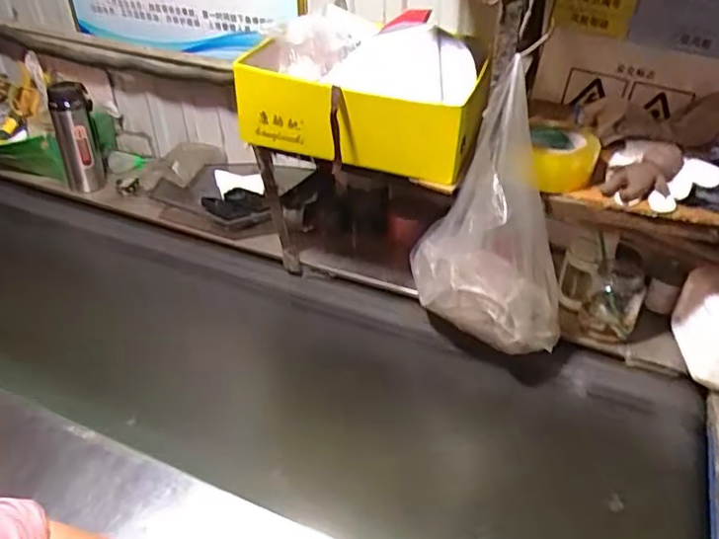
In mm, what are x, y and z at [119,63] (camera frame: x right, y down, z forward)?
(-522, -447, 1295)

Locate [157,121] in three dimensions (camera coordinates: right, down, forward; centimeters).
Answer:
(-46.4, -33.9, 137.2)

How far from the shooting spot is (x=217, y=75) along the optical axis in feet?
3.893

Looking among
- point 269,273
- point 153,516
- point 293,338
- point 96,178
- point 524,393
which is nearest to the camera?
point 153,516

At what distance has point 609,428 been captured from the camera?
0.832 metres

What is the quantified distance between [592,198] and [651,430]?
33.0 cm

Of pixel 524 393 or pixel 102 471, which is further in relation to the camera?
pixel 524 393

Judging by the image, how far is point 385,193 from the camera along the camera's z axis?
116.8 cm

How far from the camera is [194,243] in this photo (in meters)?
1.187

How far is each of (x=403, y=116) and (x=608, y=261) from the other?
16.59 inches

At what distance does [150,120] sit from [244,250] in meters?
0.449

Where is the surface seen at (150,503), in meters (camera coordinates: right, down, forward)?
(-0.240, 0.269, 0.685)

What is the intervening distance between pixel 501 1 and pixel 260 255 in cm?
65.2

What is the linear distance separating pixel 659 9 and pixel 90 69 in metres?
1.148

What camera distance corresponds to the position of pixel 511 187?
80.5 cm

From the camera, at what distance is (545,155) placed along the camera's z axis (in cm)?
79.9

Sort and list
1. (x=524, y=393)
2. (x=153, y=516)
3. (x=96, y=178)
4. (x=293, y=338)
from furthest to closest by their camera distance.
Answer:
(x=96, y=178)
(x=293, y=338)
(x=524, y=393)
(x=153, y=516)

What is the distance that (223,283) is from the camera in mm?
1118

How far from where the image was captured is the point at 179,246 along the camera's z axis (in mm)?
1185

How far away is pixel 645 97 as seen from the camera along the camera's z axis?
939 millimetres

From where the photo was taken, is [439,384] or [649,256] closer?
[439,384]

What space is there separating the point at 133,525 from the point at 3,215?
884mm

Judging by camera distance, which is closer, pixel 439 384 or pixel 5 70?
pixel 439 384
